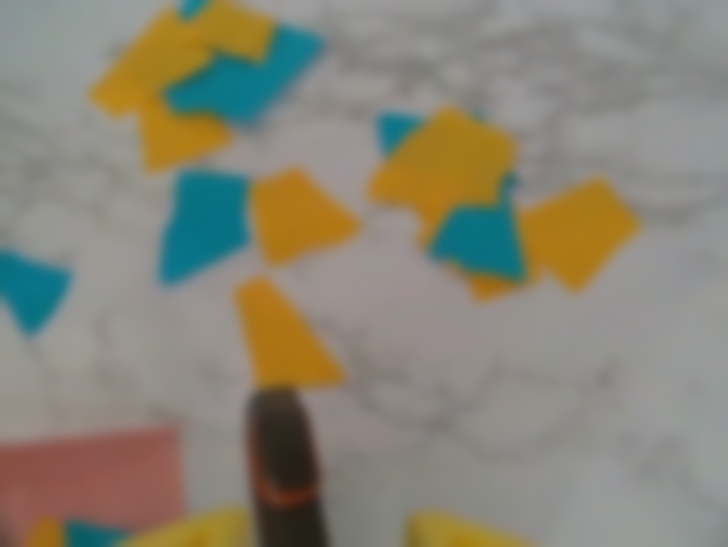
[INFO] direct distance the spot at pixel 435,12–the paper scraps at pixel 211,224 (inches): 7.7
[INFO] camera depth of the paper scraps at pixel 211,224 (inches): 13.0
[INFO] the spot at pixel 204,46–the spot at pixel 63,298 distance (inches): 6.8
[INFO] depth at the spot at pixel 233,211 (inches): 13.1
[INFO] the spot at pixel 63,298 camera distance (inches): 12.2
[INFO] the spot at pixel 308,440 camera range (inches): 6.1
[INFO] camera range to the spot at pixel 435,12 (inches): 15.7
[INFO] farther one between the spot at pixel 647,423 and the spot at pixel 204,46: spot at pixel 204,46
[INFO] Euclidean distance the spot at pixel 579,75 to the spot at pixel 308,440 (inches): 12.0
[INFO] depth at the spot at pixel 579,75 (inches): 14.9
